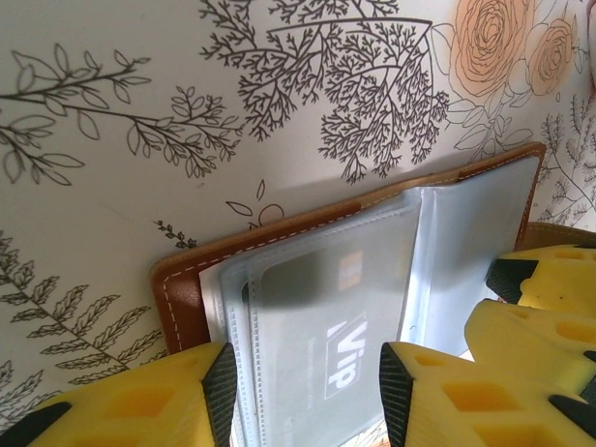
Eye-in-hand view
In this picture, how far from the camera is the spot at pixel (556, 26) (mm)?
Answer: 132 millimetres
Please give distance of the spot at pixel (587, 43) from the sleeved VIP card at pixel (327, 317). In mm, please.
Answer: 152 millimetres
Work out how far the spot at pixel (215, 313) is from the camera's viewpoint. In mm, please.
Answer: 89 millimetres
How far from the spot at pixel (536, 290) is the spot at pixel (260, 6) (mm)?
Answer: 148 millimetres
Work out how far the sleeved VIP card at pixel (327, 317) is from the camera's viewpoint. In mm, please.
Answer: 108 millimetres
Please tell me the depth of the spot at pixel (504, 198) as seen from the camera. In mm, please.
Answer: 148 millimetres
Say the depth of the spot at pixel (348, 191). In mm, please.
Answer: 108 millimetres
